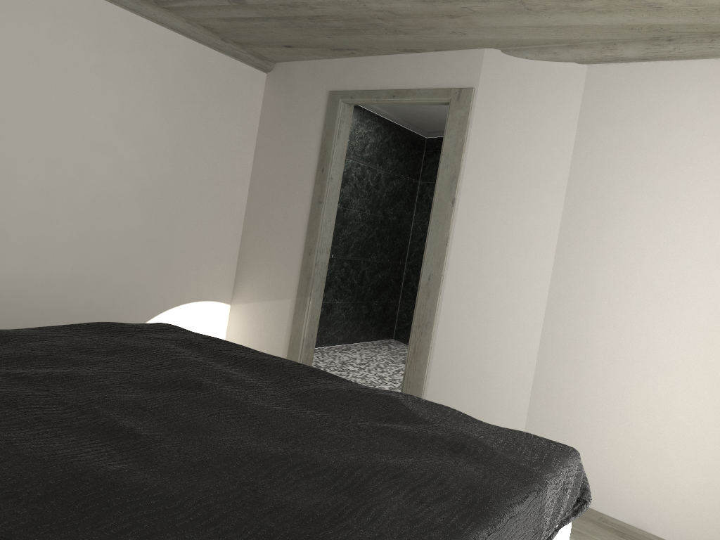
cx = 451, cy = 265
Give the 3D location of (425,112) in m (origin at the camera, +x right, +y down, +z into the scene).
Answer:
(-0.29, -1.71, 6.90)

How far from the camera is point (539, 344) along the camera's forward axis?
3959 mm

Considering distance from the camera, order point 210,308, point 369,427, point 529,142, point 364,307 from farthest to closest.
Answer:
point 364,307 > point 210,308 > point 529,142 > point 369,427

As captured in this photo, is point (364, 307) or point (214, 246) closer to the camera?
point (214, 246)

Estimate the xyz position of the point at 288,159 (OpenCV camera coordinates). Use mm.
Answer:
(-1436, -927, 5400)

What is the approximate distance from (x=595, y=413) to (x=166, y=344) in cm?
241

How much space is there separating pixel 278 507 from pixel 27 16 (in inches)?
157

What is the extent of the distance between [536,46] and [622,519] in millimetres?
2966

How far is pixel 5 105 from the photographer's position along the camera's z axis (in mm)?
3834

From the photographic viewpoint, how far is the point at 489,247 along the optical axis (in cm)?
415

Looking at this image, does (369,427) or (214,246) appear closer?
(369,427)

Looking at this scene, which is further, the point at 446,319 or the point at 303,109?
the point at 303,109

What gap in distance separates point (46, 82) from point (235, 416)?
133 inches

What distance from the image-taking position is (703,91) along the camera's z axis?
3.47 metres

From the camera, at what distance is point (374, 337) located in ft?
26.4

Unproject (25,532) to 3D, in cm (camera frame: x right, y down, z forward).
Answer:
(-76, 48, 110)

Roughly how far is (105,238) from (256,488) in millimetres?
3836

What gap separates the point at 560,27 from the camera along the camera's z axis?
362 centimetres

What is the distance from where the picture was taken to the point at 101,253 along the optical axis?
4549 millimetres

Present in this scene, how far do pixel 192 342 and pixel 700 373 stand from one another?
2.61m

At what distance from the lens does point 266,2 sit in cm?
405

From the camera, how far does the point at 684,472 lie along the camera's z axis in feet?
11.1

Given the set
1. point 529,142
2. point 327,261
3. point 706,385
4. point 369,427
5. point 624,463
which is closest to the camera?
point 369,427
